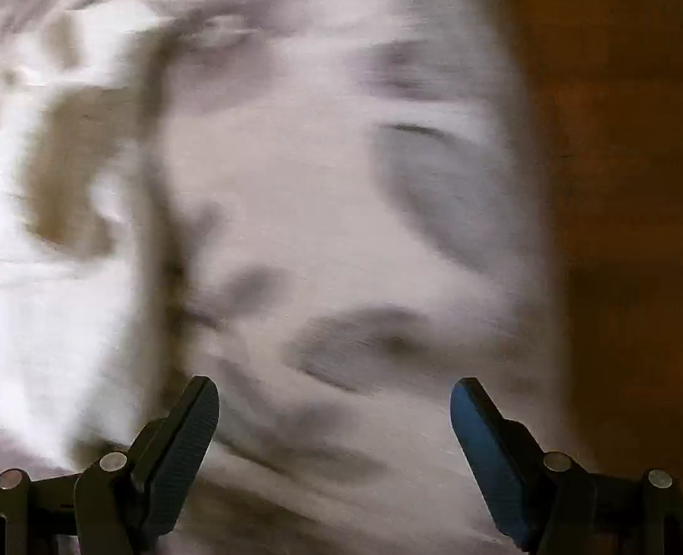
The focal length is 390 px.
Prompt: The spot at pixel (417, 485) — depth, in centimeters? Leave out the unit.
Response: 20.3

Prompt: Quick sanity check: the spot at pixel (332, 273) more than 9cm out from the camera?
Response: Yes.

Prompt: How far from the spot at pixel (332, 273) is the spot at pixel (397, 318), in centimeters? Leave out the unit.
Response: 4.3

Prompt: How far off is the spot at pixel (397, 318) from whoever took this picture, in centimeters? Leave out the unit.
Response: 20.3

